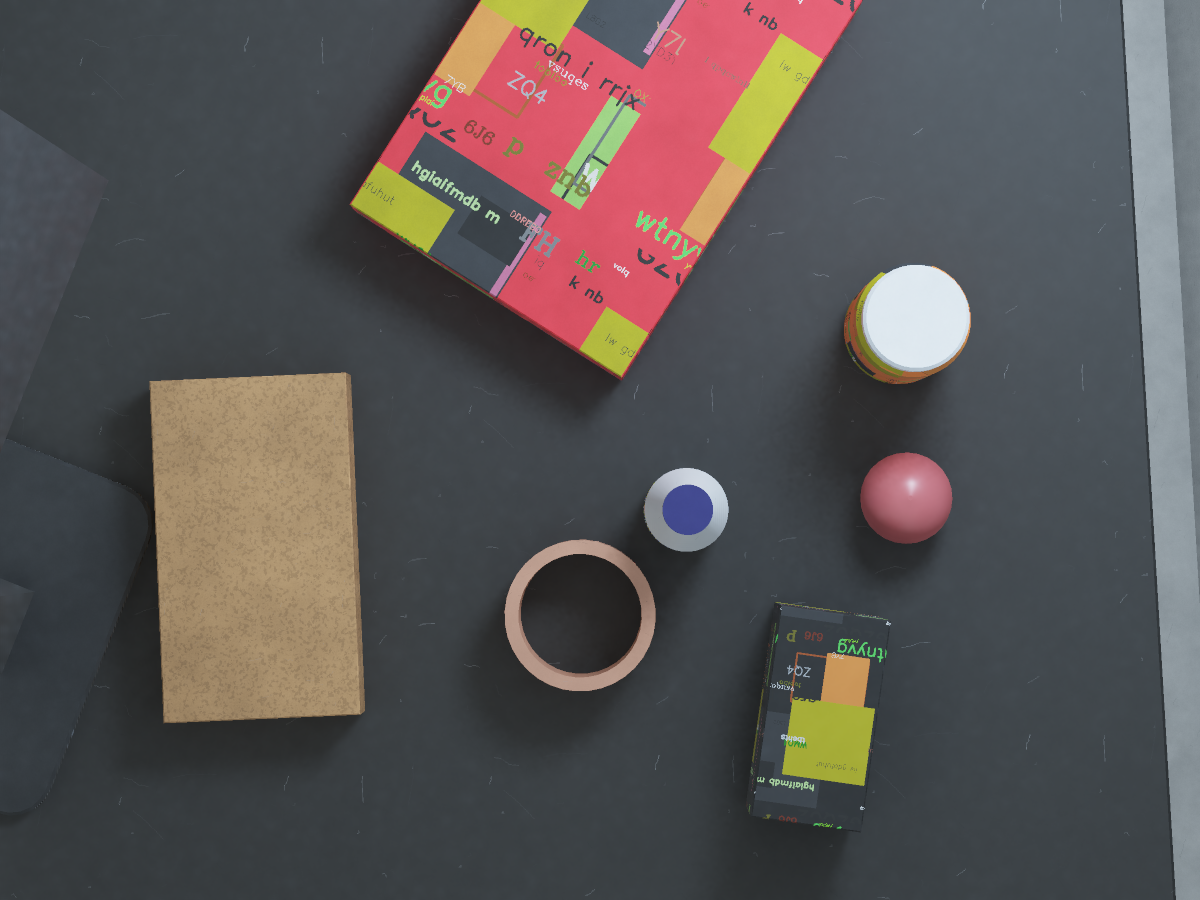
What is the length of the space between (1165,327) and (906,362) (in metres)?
0.900

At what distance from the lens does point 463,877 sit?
2.013 meters

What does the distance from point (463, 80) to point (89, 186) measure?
264 mm

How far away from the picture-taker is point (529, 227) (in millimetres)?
1968

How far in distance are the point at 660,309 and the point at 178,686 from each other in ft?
1.239

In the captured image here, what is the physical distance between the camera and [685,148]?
196.8cm

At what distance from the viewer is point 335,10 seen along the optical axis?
6.641ft

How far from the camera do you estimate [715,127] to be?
1968 millimetres

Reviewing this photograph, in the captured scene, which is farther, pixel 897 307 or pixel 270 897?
pixel 270 897

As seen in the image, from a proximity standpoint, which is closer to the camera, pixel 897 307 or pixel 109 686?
pixel 897 307

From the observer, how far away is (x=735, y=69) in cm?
196.9

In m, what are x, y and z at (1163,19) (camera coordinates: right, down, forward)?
(0.483, -0.369, 2.741)

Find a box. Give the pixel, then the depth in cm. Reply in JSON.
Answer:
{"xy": [817, 717], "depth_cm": 193.6}

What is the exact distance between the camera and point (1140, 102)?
274.0cm

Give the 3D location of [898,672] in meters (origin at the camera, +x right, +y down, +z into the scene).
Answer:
(0.188, 0.140, 2.014)

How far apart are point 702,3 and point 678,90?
0.183 ft

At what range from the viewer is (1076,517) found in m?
2.015
